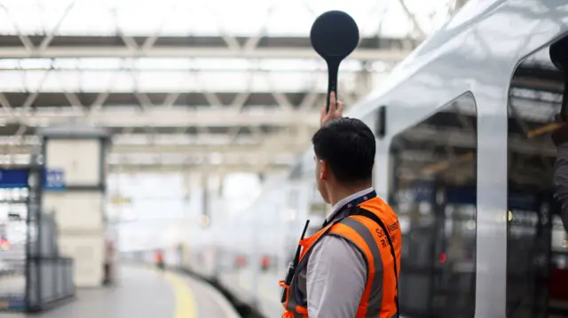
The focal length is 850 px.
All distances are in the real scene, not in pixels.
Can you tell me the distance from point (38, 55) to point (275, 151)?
57.1ft

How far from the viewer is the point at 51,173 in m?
18.5

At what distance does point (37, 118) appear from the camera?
19.8 metres

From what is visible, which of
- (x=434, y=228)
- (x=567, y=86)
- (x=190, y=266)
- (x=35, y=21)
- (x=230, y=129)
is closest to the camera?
(x=567, y=86)

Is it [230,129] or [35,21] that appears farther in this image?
[230,129]

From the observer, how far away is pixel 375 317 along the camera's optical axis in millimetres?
2250

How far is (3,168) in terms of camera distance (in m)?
12.2

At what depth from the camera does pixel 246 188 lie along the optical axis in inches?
2039

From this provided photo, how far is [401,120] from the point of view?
4.70 meters

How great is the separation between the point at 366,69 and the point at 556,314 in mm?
18288

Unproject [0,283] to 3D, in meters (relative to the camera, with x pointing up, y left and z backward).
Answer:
(-1.94, 4.42, -13.31)

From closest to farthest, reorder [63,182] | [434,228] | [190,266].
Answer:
[434,228], [63,182], [190,266]

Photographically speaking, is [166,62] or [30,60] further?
[166,62]

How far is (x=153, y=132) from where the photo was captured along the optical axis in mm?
31703

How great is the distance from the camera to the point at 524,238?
285 centimetres

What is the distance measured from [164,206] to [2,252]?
41070mm

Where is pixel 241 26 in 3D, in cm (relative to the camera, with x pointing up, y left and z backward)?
(252, 80, -1614)

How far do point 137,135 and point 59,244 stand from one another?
13434 millimetres

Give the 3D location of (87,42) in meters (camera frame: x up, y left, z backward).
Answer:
(2.10, 3.55, -15.43)

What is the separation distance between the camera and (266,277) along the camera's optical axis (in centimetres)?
1162

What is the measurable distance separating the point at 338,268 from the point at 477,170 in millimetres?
1351

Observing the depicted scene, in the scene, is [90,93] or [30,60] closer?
[30,60]

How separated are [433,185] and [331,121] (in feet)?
6.26
